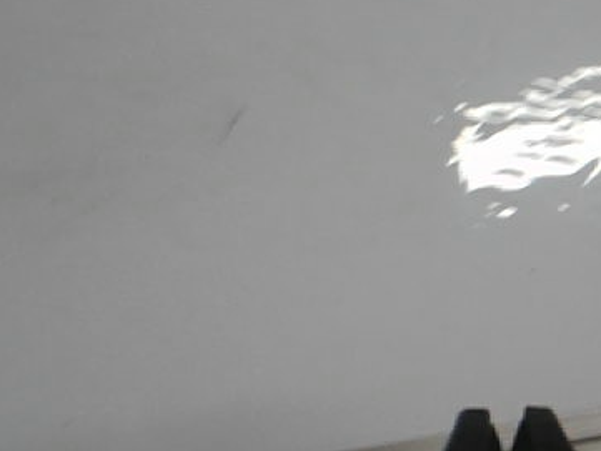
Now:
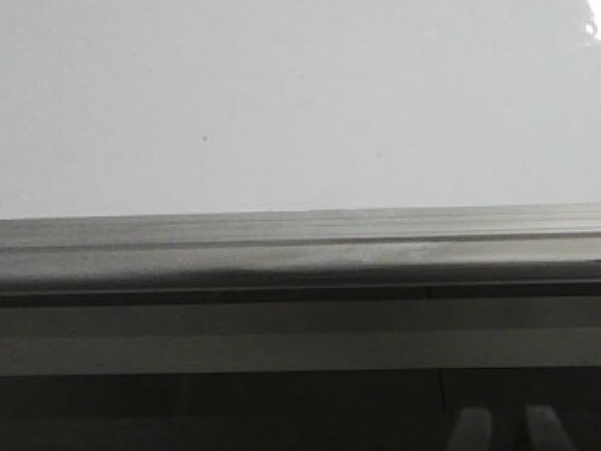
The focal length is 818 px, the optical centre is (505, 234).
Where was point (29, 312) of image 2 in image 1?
out of view
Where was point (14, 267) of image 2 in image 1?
out of view
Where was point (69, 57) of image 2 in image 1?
out of view
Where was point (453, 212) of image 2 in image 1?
out of view
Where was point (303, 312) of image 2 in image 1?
out of view
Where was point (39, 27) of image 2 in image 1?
out of view
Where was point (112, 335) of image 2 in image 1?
out of view
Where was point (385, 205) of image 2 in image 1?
out of view
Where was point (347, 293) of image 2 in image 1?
out of view
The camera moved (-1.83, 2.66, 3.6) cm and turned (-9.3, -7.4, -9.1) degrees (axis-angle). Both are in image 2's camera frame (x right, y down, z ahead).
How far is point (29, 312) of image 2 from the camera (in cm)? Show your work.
In image 1: out of view, so can't triangulate
Depth by eye: about 25.1 cm
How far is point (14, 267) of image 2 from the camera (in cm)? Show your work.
In image 1: out of view, so can't triangulate
Depth by eye: about 24.3 cm
